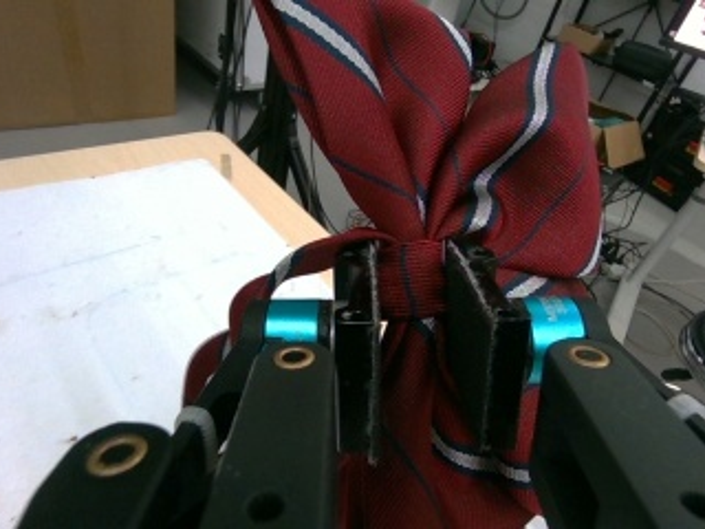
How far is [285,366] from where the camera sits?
0.07m

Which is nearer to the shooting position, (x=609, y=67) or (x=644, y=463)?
(x=644, y=463)

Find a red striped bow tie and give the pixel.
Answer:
(435, 144)

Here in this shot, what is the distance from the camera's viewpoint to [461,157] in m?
0.11

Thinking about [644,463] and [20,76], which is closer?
[644,463]

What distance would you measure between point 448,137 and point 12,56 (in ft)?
6.23

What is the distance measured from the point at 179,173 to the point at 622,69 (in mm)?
2663

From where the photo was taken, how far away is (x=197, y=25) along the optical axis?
2153 mm

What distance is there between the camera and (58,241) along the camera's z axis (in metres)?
0.46

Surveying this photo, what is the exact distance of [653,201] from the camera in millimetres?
2455

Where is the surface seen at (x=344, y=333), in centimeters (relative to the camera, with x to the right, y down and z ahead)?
(-0.1, 1.1, 7.9)

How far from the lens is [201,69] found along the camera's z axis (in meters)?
2.27

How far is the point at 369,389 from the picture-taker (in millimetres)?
81

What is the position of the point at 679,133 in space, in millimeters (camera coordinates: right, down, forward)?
(1565, -627, 2247)

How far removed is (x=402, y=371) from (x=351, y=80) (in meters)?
0.06

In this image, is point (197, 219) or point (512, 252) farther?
point (197, 219)

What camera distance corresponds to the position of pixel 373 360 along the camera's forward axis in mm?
80

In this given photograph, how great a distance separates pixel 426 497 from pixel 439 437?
12mm
